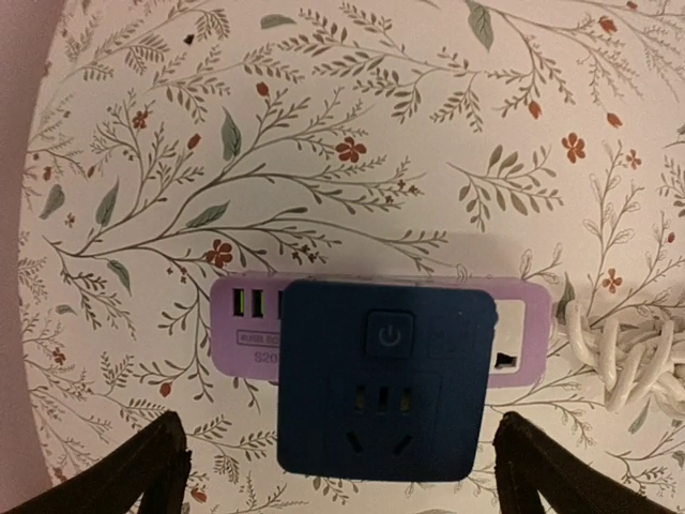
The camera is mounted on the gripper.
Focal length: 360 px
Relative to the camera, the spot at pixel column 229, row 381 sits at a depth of 194 mm.
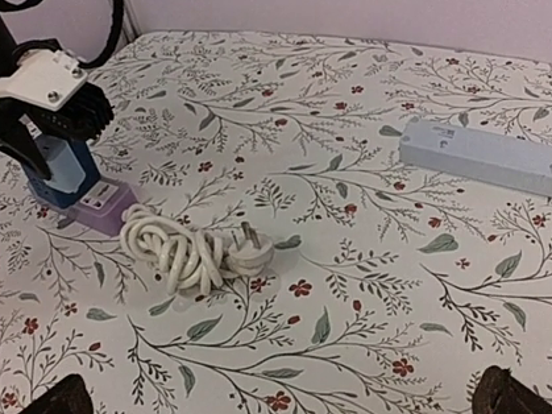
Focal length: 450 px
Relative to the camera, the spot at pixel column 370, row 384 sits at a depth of 288 mm.
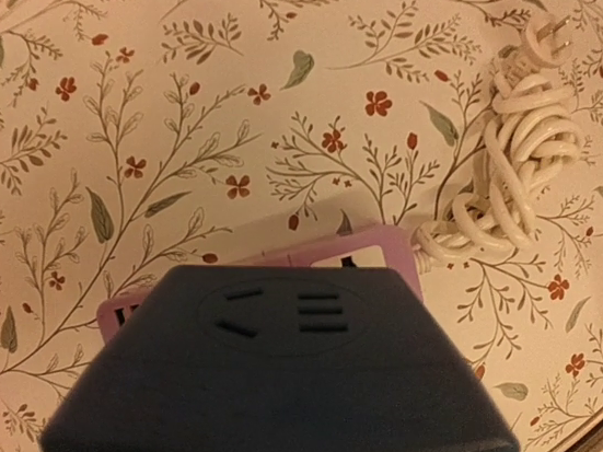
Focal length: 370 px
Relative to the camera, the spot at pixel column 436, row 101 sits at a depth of 208 mm.
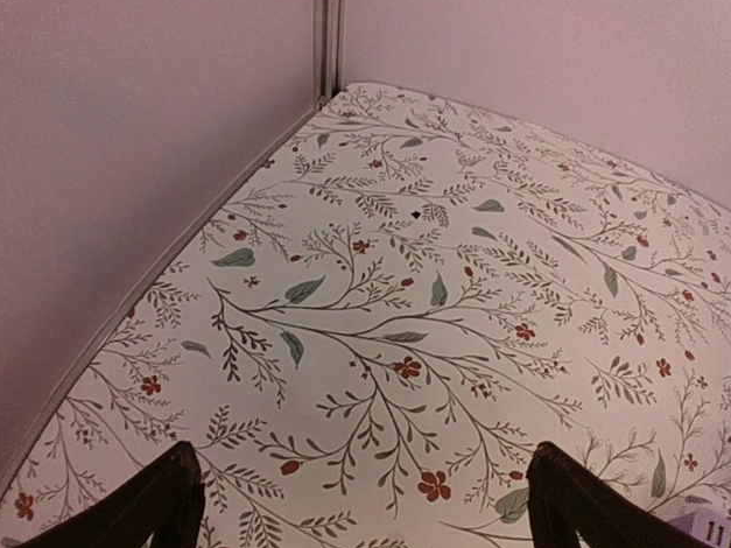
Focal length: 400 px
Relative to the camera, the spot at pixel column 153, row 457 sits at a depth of 191 mm.
